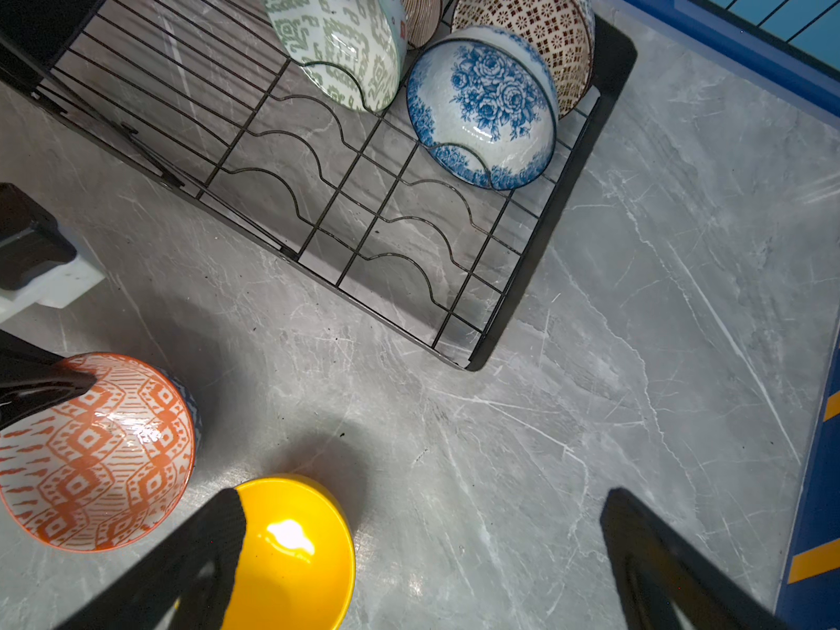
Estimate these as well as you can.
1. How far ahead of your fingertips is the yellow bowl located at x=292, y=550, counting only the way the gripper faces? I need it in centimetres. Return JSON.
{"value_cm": 10.1}
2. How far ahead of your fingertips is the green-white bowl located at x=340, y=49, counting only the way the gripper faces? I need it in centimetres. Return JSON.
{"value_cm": 30.5}
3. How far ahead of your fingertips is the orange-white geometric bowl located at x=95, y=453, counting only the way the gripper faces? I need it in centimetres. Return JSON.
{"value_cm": 12.2}
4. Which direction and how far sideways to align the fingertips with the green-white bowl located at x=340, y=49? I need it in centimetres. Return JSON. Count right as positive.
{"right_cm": -7.1}
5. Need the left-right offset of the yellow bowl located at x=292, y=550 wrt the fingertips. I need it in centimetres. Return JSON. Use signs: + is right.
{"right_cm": -10.1}
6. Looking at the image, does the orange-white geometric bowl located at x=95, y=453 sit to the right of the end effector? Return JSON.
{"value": false}
